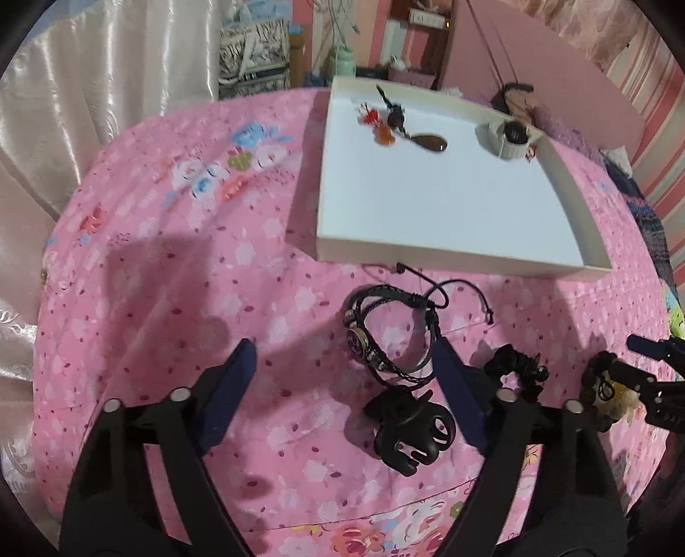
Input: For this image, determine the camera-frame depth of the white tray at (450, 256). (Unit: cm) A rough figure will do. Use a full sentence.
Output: The camera is separated from the white tray at (450, 256) by 17 cm.
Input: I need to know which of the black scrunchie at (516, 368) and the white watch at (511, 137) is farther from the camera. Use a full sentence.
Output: Of the black scrunchie at (516, 368) and the white watch at (511, 137), the one sitting further away is the white watch.
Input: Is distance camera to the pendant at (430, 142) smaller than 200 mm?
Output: No
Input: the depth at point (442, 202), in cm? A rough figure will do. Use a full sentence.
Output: Point (442, 202) lies at roughly 23 cm from the camera.
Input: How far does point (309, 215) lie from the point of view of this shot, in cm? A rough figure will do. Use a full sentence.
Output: Measured from the camera, point (309, 215) is 20 cm away.
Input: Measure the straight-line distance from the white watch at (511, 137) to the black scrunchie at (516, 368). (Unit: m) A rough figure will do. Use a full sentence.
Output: In the real scene, the white watch at (511, 137) and the black scrunchie at (516, 368) are separated by 0.31 m, point to point.
